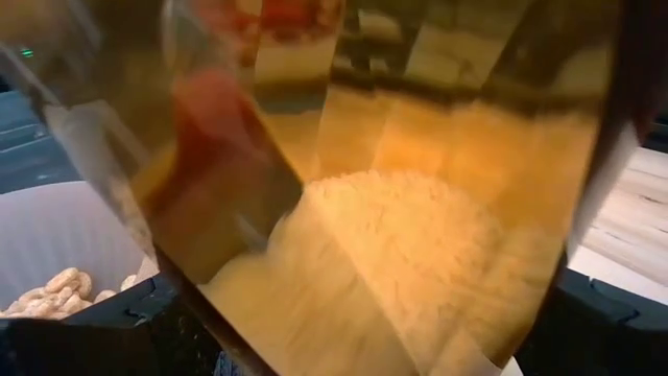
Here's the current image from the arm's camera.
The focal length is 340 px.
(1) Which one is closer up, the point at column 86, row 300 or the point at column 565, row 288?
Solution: The point at column 565, row 288.
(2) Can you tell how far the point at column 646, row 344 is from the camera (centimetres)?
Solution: 5.5 cm.
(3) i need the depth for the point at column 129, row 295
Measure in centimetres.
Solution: 6.7 cm.
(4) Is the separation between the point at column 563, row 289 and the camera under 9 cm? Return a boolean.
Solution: True
